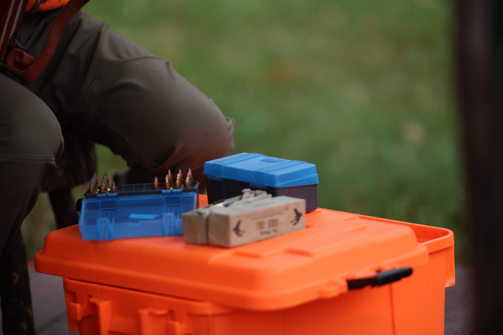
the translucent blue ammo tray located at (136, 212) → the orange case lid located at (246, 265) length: 189 millimetres.
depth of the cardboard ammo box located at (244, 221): 966 millimetres.
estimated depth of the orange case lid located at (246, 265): 933 millimetres.
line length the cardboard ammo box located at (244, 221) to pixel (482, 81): 399 millimetres.
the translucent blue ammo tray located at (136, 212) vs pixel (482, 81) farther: The translucent blue ammo tray located at (136, 212).
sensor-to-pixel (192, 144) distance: 1186 millimetres.
